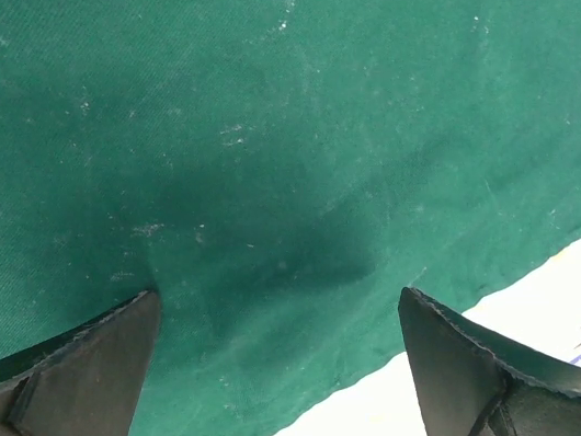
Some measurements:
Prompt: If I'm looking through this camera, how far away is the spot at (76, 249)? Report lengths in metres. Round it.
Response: The spot at (76, 249) sits about 0.13 m away.

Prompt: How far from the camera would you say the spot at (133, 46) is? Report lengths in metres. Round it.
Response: Close to 0.11 m.

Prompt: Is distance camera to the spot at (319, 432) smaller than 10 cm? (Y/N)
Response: N

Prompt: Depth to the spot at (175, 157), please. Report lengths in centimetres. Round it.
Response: 13 cm, roughly.

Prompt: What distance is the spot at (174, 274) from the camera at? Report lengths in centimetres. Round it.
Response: Estimated at 15 cm.

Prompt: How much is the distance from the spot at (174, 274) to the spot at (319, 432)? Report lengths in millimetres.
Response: Best guess: 160 mm.

